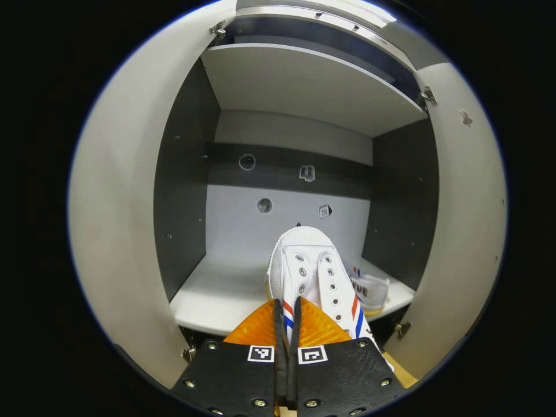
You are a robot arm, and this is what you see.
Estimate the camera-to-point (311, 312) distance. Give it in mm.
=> 102 mm.
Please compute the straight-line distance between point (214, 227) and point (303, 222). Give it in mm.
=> 161 mm.
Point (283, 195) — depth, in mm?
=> 319 mm.
